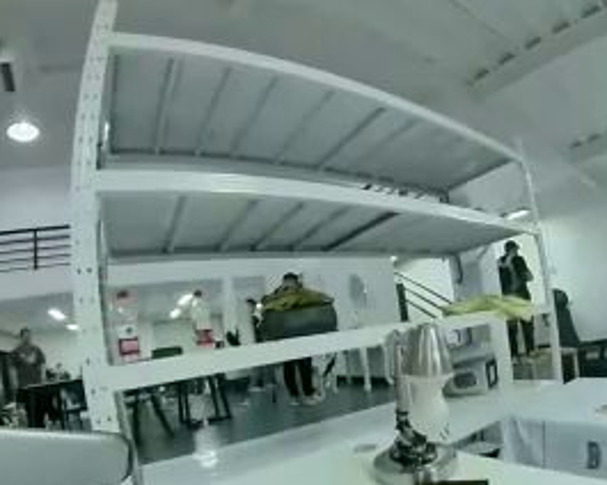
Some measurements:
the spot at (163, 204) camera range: 92.5 centimetres
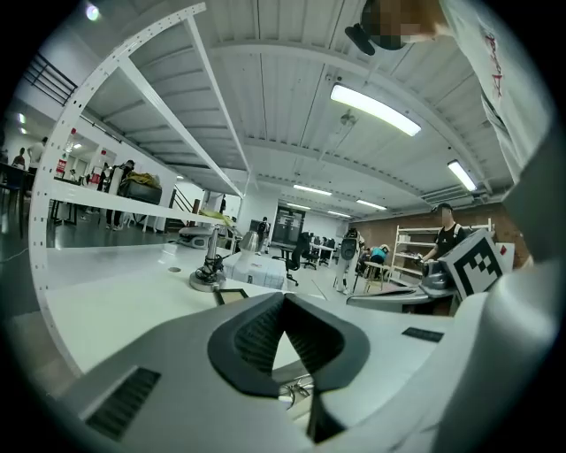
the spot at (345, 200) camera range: 427.8 centimetres
